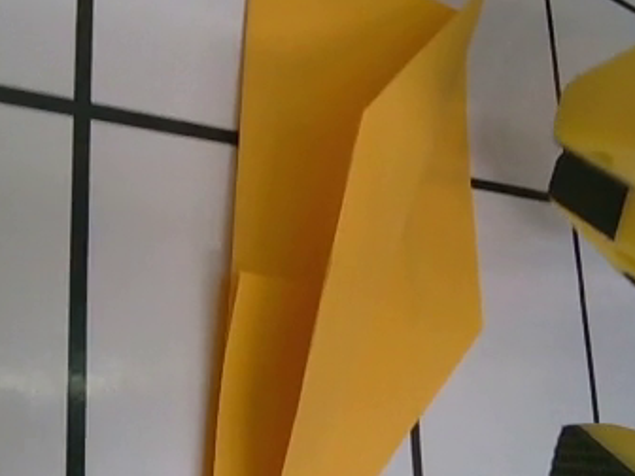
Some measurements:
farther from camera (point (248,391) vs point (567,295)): Point (567,295)
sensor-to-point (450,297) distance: 22.8 cm
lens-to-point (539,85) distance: 28.5 cm
